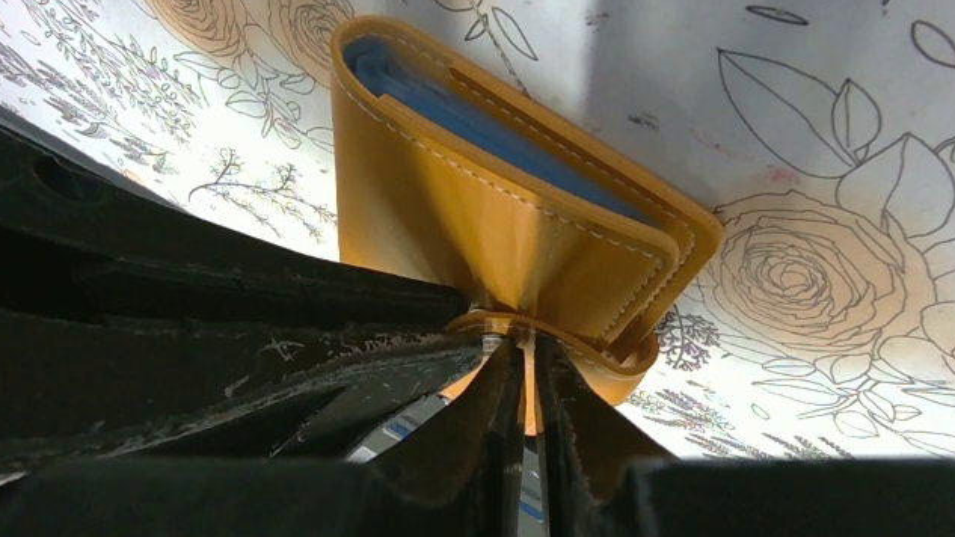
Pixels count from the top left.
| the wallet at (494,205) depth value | 117 mm. |
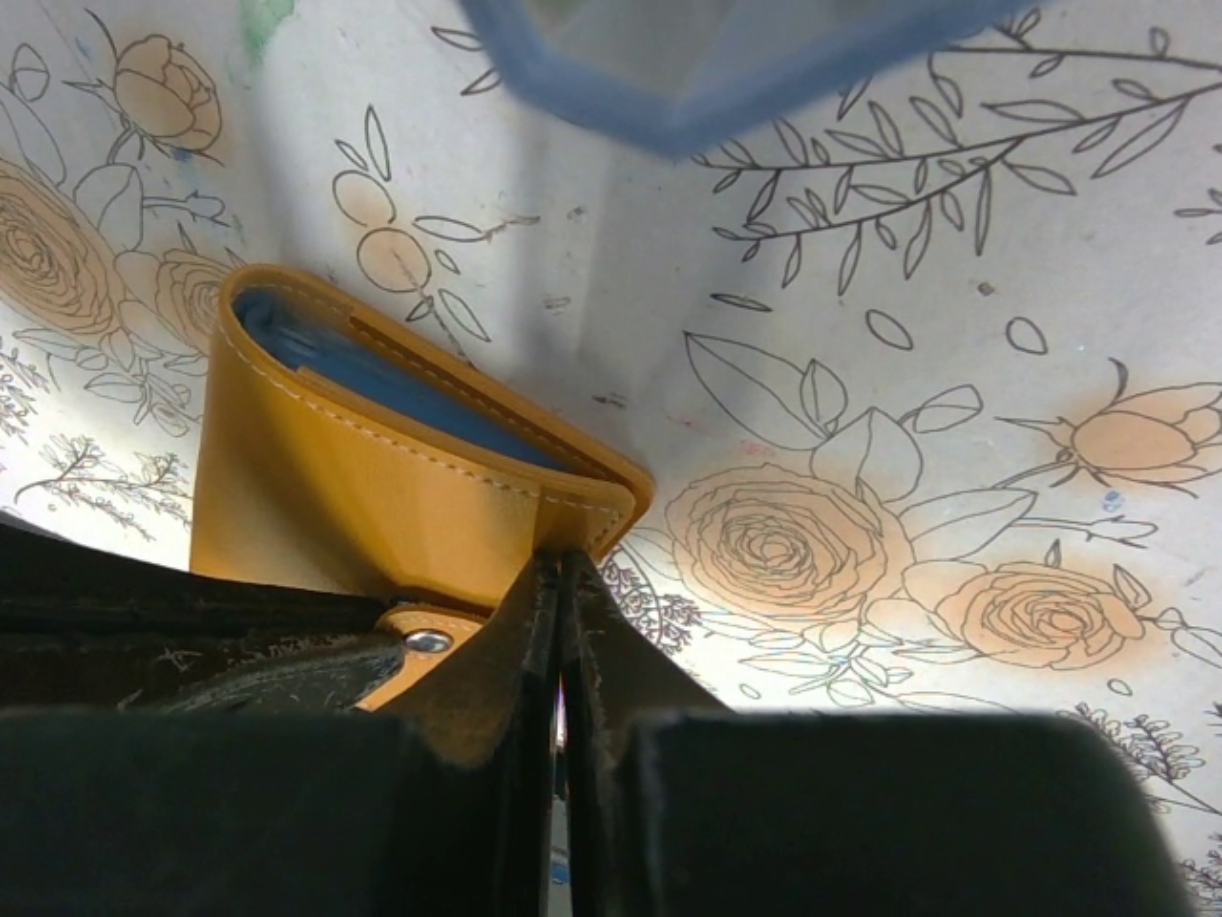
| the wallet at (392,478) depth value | 133 mm. |
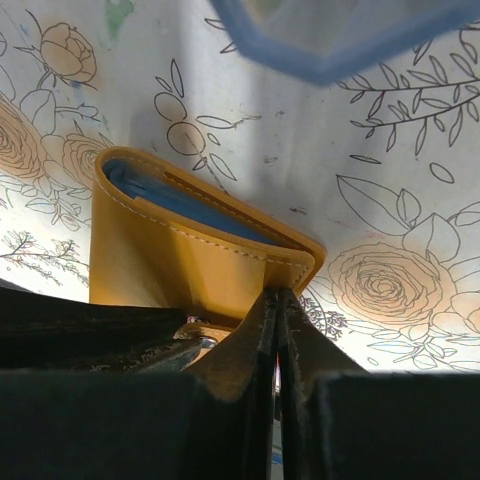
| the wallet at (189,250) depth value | 133 mm. |
